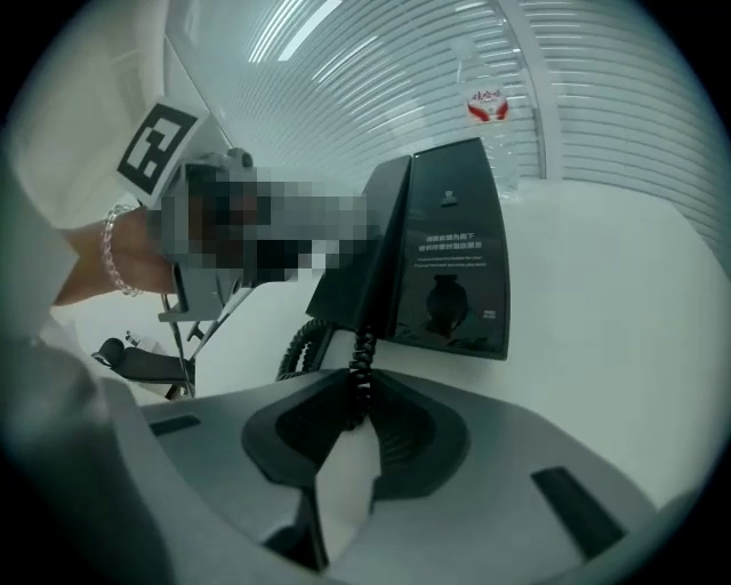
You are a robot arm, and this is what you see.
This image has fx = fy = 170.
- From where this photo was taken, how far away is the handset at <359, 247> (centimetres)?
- 13.2 centimeters
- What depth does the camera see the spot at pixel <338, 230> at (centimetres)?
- 11.1 centimeters
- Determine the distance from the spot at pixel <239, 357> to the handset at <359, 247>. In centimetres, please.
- 26.4 centimeters
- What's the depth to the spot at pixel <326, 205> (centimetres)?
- 10.3 centimeters
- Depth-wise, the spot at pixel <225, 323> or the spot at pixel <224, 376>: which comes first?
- the spot at pixel <224, 376>
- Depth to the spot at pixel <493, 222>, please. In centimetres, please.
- 9.4 centimeters
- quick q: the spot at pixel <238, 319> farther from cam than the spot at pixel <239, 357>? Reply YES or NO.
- YES
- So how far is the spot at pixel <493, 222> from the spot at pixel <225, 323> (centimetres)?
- 47.0 centimeters
